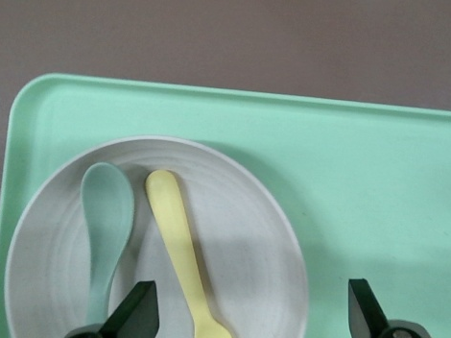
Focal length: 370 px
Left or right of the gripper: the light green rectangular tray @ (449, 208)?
right
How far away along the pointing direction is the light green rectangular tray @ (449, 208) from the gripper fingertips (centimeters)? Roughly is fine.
8 cm
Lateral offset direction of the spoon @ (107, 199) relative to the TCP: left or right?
left
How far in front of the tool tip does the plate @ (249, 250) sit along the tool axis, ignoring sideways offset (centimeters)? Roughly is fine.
8 cm
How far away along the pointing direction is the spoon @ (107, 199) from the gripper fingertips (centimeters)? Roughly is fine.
8 cm
